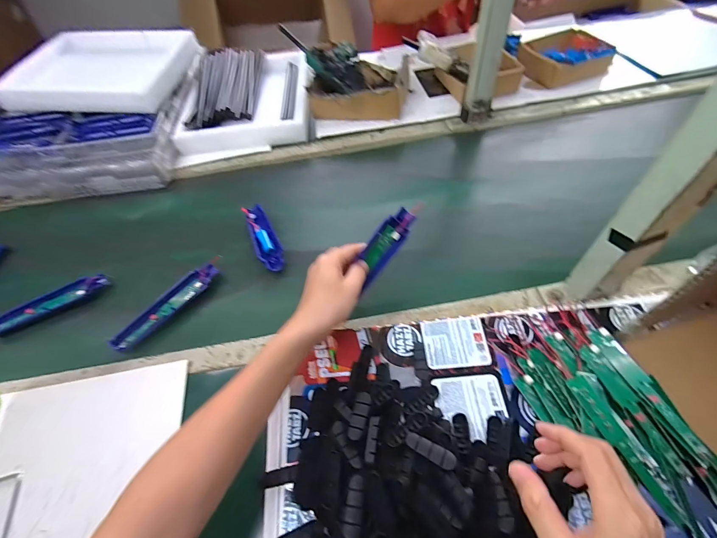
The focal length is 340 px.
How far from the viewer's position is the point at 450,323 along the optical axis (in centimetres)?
45.4

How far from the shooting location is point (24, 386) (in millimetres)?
470

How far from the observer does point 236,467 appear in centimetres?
31.3

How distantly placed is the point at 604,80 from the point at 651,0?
917mm

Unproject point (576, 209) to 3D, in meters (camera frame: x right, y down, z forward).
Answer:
(0.361, -0.098, 0.559)

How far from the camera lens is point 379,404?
361 mm

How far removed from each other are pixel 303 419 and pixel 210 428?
0.13 metres

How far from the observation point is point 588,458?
244 mm

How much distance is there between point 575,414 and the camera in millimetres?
359

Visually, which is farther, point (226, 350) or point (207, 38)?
point (207, 38)

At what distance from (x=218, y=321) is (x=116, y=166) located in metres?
0.41

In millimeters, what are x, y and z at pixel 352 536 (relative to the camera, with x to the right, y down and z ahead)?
(-5, 233, 294)

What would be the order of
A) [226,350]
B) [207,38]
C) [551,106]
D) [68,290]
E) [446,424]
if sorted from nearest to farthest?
[446,424] < [226,350] < [68,290] < [551,106] < [207,38]

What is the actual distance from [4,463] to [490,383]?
1.941ft

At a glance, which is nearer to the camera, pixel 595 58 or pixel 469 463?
pixel 469 463

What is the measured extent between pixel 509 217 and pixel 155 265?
0.74 meters

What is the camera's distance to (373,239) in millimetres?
445

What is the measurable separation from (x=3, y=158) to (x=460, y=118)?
940 mm

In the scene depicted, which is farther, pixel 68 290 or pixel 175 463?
pixel 68 290

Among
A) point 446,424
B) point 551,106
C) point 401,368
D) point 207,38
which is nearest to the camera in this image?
point 446,424

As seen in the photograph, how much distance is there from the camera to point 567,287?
46.8 centimetres

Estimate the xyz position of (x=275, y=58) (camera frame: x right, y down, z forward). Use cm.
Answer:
(-22.3, -56.9, 91.2)

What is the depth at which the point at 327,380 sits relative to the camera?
0.42m
